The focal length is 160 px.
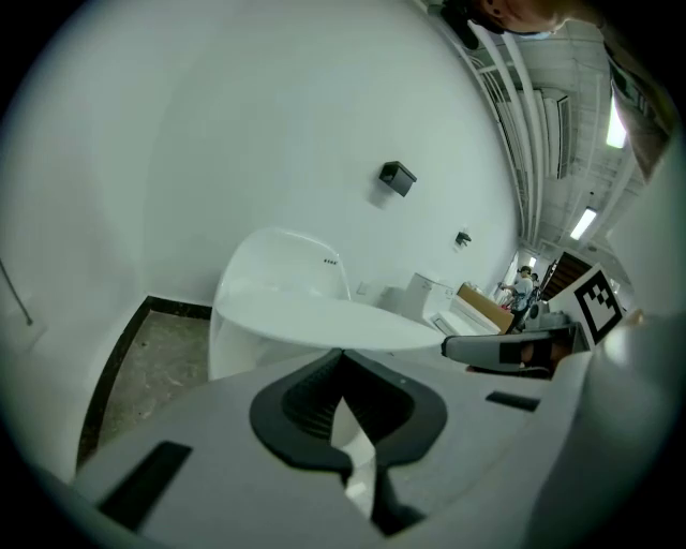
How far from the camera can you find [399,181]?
74.7 cm

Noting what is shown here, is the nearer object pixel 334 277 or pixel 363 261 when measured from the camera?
pixel 334 277

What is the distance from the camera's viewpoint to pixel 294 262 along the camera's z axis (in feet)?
1.632

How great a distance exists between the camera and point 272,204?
2.113 feet

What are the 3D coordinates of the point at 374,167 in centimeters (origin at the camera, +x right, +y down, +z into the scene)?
(17.0, -54.9, 75.8)

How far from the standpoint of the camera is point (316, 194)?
27.83 inches

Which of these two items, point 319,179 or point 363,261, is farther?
point 363,261

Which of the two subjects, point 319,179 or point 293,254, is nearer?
point 293,254

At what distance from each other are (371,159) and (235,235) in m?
0.757

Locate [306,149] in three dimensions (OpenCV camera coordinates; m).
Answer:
(-0.157, -0.532, 0.597)

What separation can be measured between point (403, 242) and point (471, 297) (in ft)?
5.159

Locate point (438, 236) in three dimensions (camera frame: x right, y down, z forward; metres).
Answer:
(0.812, -0.299, 1.228)

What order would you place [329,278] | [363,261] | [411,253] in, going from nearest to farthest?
[329,278] < [363,261] < [411,253]

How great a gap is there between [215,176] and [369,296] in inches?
43.76

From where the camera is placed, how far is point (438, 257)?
1357mm

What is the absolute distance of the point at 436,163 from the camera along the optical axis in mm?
906

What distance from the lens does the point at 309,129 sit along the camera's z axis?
0.559 metres

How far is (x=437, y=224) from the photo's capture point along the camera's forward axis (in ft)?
3.811

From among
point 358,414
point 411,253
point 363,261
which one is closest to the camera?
point 358,414

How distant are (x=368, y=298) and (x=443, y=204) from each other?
37.22 inches

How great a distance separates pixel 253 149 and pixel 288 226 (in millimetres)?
366

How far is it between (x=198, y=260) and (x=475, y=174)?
2163 mm

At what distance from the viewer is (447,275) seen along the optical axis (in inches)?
62.12
